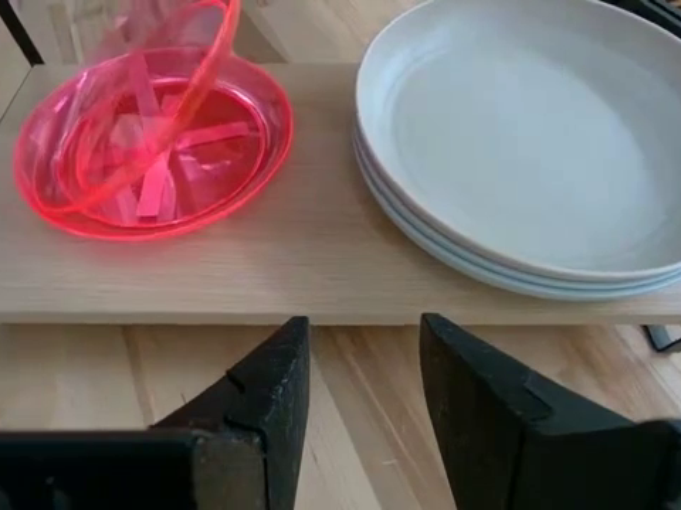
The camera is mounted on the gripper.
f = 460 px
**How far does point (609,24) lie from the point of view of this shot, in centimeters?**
28.2 cm

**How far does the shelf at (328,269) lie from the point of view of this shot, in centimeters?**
23.4 cm

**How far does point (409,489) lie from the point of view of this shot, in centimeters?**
22.2 cm

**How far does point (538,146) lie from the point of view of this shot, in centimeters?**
26.2 cm

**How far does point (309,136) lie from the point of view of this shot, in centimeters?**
28.6 cm

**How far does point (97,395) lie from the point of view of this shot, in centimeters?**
23.8 cm

